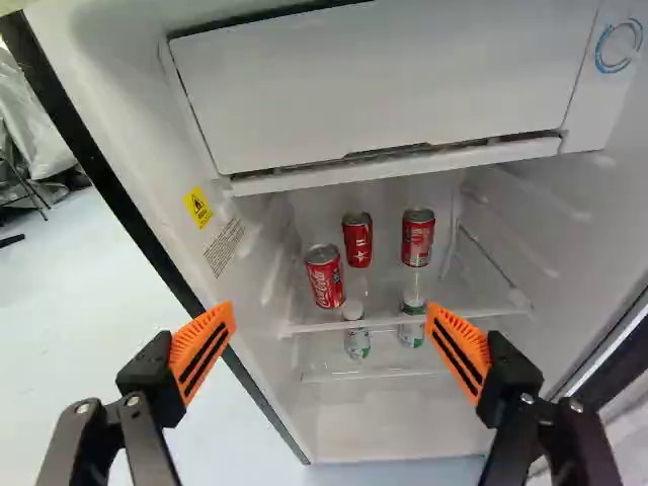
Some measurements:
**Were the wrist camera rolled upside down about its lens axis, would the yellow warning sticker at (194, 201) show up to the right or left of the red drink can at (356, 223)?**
Right

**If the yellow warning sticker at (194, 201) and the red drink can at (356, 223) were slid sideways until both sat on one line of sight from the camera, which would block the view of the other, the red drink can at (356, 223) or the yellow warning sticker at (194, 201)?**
The yellow warning sticker

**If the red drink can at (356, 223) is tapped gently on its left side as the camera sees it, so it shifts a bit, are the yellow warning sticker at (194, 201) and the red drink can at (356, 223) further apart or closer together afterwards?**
Further apart

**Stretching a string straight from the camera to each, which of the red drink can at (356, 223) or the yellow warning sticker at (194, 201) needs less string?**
The yellow warning sticker

